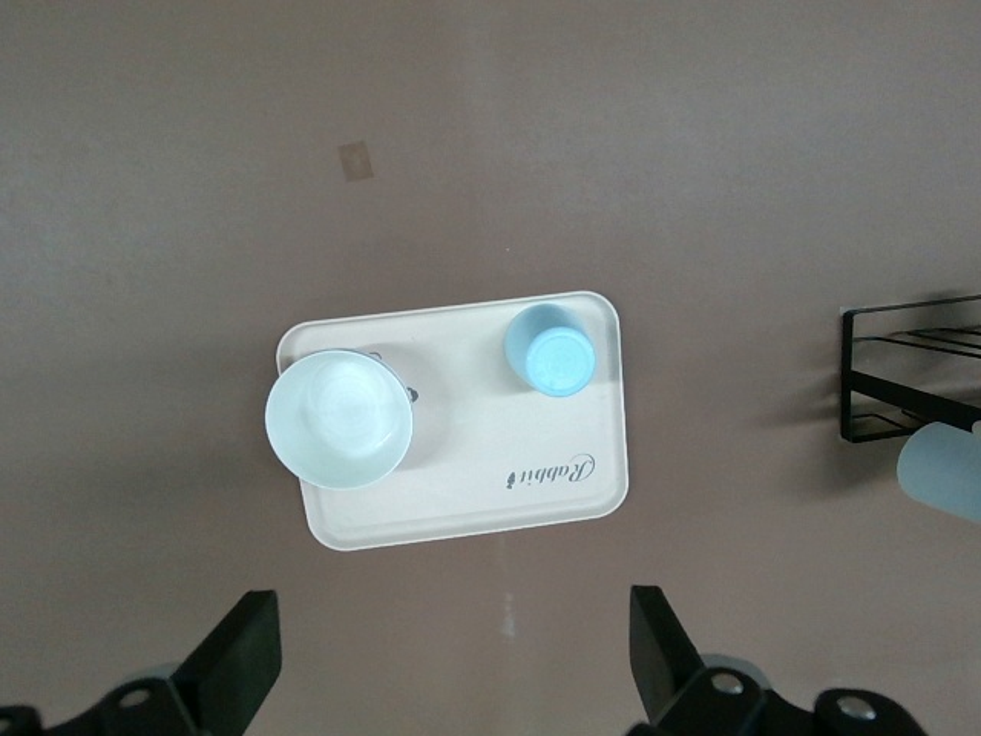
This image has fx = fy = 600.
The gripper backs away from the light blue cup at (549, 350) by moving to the left.
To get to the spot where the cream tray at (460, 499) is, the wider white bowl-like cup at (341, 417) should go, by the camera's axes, 10.3 centimetres to the right, 8.1 centimetres down and 4.3 centimetres forward.
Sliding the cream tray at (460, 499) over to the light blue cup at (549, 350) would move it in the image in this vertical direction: up.
